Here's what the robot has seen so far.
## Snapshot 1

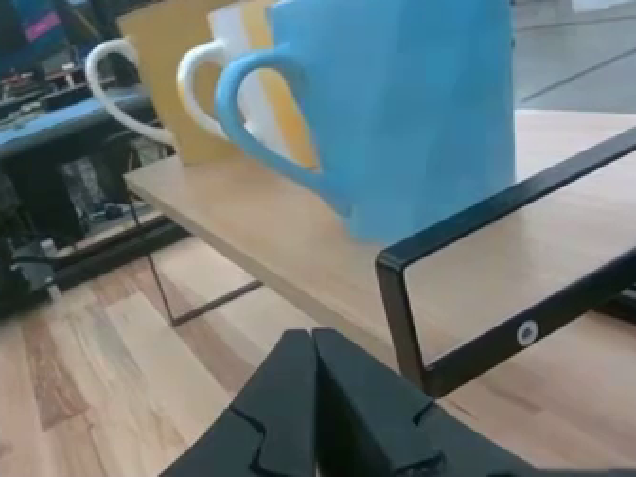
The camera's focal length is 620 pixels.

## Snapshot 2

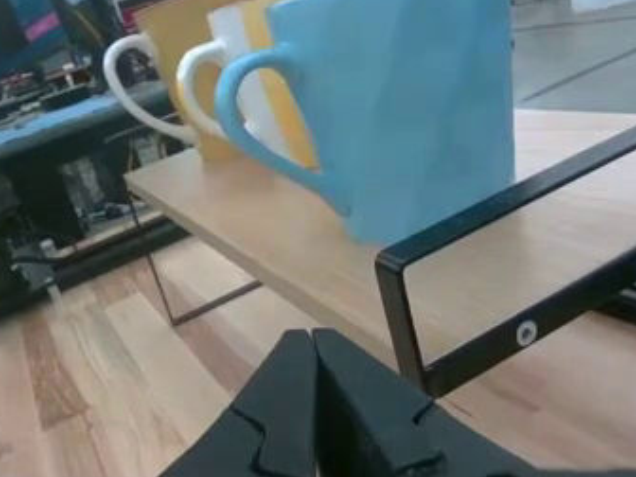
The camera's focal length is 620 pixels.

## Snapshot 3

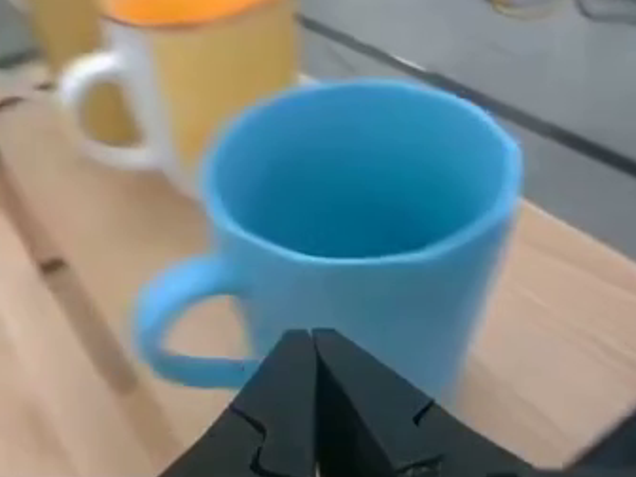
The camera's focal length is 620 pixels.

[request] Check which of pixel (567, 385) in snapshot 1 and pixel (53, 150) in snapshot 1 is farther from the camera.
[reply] pixel (53, 150) in snapshot 1
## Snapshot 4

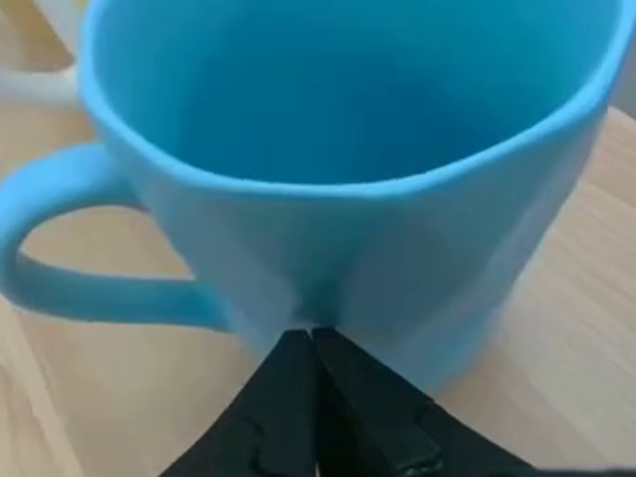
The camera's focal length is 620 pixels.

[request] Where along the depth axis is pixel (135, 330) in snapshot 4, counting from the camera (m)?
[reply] roughly 0.174 m
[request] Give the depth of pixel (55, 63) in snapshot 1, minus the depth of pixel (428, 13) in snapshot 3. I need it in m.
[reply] -1.859 m
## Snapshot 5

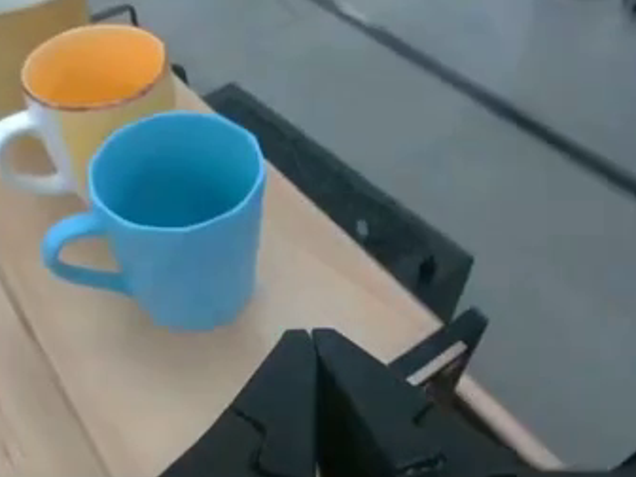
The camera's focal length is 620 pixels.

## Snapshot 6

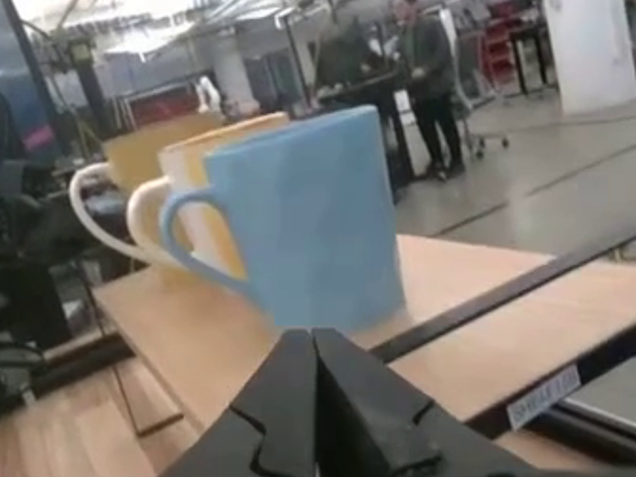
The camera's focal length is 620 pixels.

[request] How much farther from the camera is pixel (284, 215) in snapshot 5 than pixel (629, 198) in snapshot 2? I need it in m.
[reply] 0.176 m
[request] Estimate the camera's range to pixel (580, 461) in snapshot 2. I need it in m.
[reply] roughly 0.319 m
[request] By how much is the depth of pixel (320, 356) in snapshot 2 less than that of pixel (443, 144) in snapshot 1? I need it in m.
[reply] 0.129 m
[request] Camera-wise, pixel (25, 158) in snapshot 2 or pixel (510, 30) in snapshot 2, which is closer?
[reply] pixel (510, 30) in snapshot 2
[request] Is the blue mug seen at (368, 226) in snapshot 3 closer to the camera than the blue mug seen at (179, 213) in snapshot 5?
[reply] yes
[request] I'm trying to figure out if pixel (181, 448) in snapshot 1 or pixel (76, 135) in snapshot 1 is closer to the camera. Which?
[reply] pixel (181, 448) in snapshot 1
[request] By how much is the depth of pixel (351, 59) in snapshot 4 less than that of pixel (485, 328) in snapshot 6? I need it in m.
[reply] 0.123 m
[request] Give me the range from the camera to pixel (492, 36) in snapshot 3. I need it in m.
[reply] roughly 2.635 m
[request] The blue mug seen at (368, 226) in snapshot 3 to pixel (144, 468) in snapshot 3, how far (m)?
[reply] roughly 0.242 m
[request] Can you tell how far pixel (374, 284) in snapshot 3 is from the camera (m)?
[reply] roughly 0.149 m
